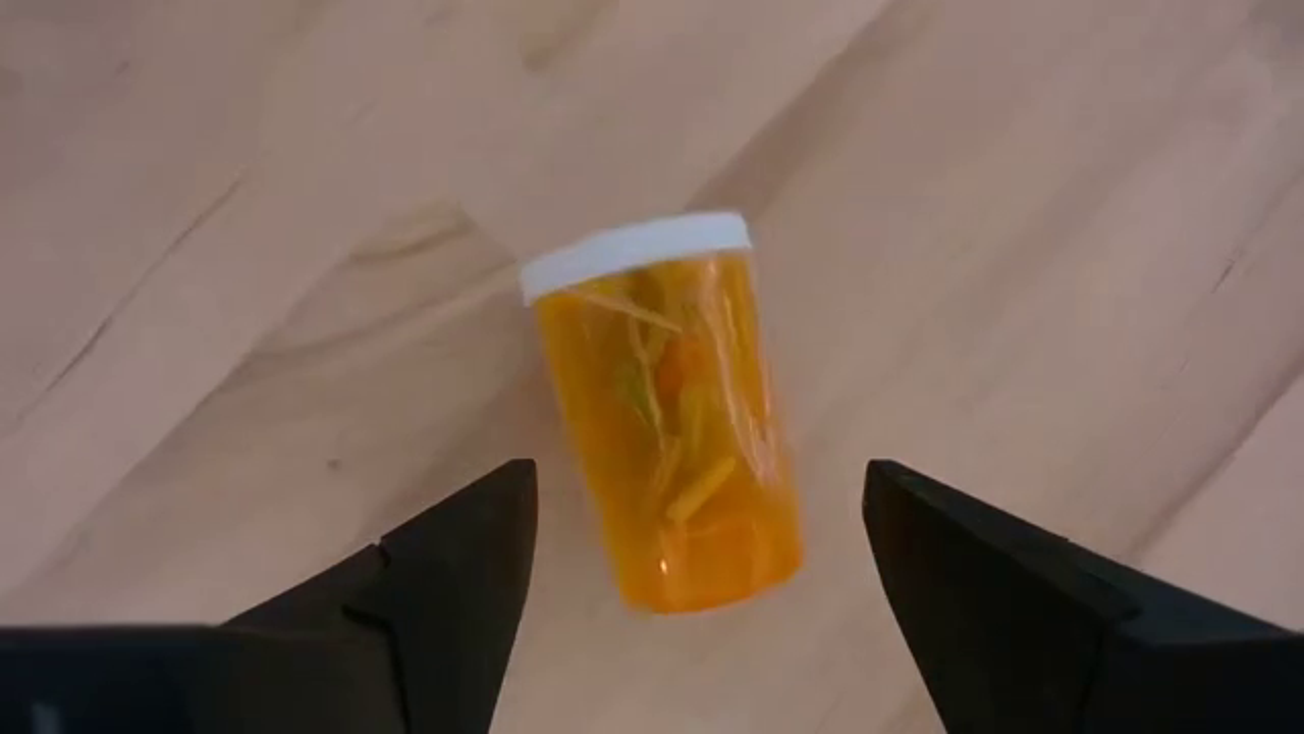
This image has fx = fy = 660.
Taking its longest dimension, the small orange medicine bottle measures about 6.9 cm.
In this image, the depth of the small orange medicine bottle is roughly 11.5 cm.
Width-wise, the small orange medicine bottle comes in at 3.7 cm.
